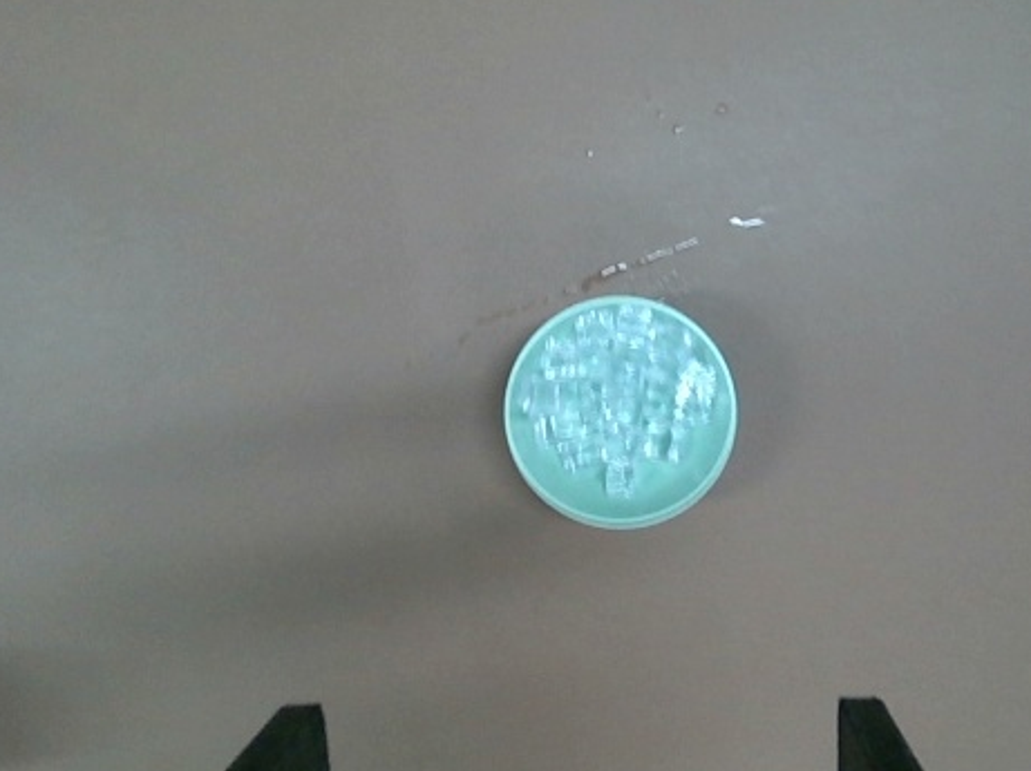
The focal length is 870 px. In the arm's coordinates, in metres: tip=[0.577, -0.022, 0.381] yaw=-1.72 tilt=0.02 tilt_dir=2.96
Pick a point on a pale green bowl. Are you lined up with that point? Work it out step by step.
Pale green bowl: pixel (667, 488)
Where the gripper would land: (616, 421)
Gap right in the image ~ 0.030 m
Gap up in the image ~ -0.039 m
Image right, in the arm's axes = (cos(yaw), sin(yaw)) = (cos(-1.72), sin(-1.72)) = (-0.149, -0.989)
Image up, in the arm's axes = (-sin(yaw), cos(yaw)) = (0.989, -0.149)
Move = gap right * image right + gap up * image up = 0.030 * (-0.149, -0.989) + (-0.039) * (0.989, -0.149) = (-0.043, -0.024) m
New position = tip + move = (0.577, -0.022) + (-0.043, -0.024) = (0.534, -0.046) m
Length of the move = sqrt((-0.043)**2 + (-0.024)**2) = 0.049 m
Lined up (within 0.02 m)? 0.049 >= 0.02, so no
